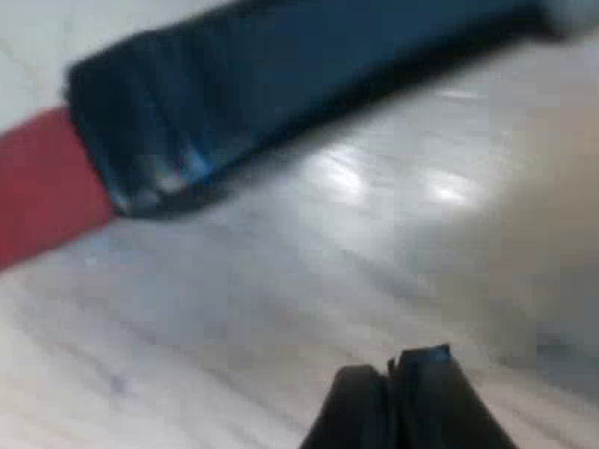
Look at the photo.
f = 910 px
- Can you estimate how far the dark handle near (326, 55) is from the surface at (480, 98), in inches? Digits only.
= 1.2
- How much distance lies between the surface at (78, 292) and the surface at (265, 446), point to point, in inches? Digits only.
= 1.9
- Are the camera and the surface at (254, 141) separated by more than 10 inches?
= no
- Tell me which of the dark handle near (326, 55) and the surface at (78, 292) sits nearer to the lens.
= dark handle near (326, 55)
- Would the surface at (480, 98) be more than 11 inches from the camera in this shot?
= no
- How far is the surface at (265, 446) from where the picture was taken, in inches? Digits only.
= 6.8
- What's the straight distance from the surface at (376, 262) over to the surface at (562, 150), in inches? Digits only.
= 1.5
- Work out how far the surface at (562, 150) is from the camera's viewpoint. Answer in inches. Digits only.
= 5.4
